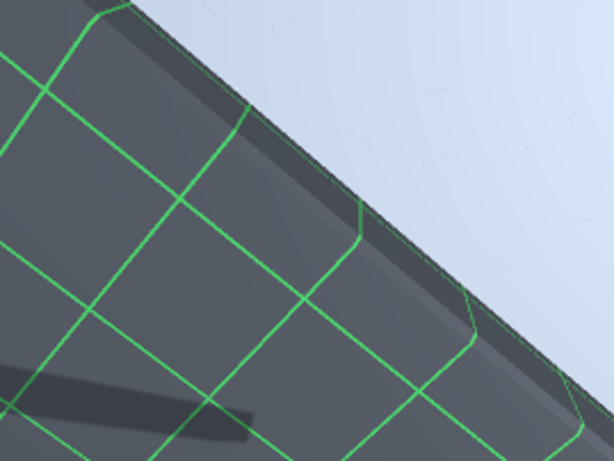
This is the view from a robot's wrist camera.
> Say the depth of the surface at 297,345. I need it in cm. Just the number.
17.6
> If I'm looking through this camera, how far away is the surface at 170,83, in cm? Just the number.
16.0
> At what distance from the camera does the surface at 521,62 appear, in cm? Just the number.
75.0
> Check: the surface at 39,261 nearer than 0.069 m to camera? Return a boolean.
False
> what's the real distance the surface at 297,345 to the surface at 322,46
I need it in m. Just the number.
0.606
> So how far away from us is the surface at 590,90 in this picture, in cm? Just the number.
75.4
